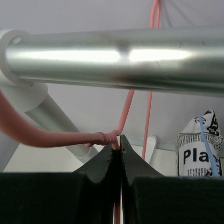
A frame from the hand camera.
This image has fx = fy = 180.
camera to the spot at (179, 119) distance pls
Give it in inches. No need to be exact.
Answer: Its depth is about 17 in.
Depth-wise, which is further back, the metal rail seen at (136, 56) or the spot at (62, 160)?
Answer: It's the spot at (62, 160).
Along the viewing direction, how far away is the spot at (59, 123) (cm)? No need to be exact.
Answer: I'd say 15 cm.
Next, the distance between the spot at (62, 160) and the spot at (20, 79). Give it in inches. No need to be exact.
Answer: That's roughly 24 in.
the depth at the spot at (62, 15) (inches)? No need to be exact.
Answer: Its depth is about 12 in.
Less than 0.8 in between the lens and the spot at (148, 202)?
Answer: no
